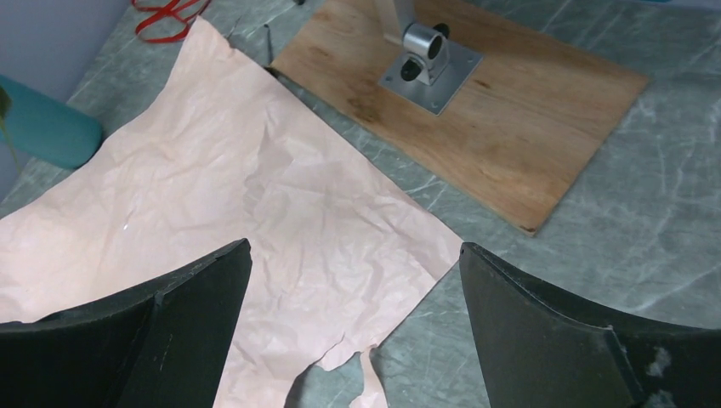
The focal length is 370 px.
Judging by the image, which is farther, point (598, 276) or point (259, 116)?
point (259, 116)

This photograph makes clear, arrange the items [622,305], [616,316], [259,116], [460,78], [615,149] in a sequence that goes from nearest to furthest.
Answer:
[616,316]
[622,305]
[615,149]
[460,78]
[259,116]

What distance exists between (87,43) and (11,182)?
294 millimetres

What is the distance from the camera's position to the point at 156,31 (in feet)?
2.230

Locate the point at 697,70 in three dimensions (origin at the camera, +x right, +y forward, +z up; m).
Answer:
(0.366, 0.405, 0.146)

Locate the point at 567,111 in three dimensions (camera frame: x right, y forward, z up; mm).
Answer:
(229, 418, 103)

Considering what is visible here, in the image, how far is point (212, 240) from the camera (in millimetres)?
504

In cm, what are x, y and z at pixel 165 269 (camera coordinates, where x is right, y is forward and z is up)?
(-28.2, 51.2, -9.4)

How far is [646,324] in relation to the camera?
67 millimetres

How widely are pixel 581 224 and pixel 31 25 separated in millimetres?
904

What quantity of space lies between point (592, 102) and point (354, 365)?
39.9 cm

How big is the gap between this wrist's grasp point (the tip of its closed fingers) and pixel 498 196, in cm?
30.5

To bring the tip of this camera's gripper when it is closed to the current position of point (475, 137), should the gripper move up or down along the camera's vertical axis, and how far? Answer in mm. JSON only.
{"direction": "up", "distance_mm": 96}

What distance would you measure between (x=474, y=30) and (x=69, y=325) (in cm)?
52.2

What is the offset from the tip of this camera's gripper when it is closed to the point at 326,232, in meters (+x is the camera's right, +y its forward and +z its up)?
(-0.046, 0.315, -0.019)

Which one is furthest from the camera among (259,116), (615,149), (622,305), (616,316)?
(259,116)

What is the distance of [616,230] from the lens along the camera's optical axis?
379 mm

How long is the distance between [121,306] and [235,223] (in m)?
0.439

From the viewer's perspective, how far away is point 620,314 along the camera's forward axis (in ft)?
0.253

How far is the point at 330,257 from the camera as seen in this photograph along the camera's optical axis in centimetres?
45.2

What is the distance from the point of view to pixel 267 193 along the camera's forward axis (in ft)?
1.647

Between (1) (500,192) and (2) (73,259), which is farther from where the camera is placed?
(2) (73,259)

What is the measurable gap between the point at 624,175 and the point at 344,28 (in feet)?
1.349

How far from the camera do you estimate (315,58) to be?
54.0 cm

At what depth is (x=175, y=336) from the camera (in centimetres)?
9.2

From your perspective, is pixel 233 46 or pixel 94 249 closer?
pixel 94 249

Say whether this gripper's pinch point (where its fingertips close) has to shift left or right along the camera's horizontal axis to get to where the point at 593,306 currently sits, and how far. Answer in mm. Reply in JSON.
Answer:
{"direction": "right", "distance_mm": 56}
